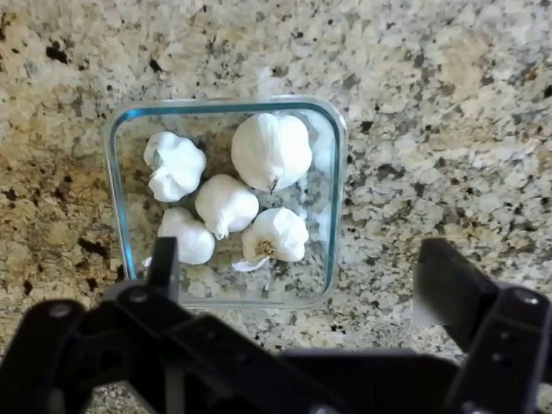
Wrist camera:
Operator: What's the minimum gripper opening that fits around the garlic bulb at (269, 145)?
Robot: 2.3 inches
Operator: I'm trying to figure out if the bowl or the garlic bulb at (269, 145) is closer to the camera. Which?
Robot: The garlic bulb
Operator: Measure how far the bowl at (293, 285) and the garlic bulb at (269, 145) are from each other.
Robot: 6.1 inches
